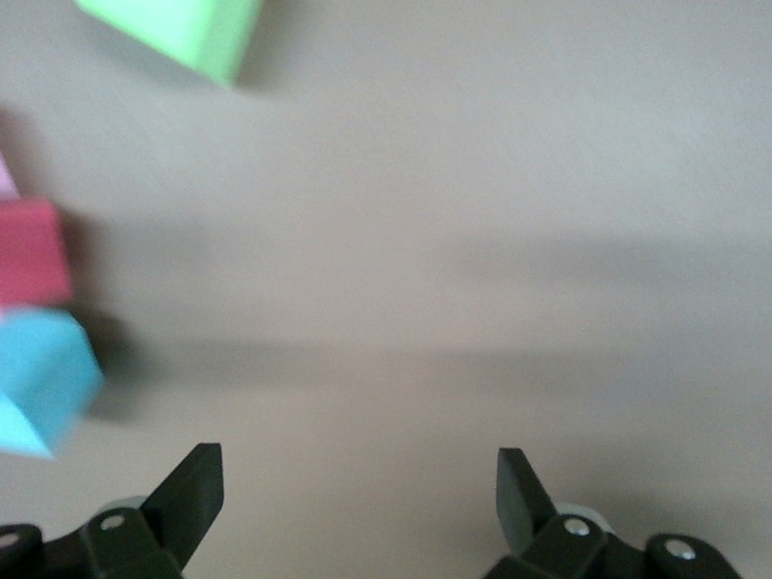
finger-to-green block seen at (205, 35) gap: 22 centimeters
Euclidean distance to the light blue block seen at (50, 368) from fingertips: 22 centimeters
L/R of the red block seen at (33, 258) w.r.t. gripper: left
